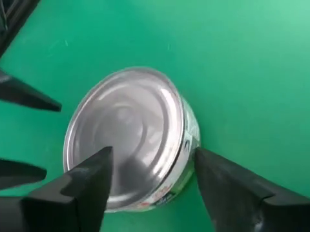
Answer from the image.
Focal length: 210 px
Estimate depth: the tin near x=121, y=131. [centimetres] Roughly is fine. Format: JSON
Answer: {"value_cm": 11}
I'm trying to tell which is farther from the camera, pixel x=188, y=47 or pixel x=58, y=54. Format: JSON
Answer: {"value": "pixel x=58, y=54"}
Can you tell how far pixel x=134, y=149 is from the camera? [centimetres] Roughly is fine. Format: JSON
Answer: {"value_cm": 11}
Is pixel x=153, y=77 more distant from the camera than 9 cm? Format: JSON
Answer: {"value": true}
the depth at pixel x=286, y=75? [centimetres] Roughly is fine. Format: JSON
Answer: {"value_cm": 12}
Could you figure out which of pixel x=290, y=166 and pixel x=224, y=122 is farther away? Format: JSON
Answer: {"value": "pixel x=224, y=122"}
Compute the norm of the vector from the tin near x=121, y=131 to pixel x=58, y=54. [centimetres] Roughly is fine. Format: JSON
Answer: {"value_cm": 20}
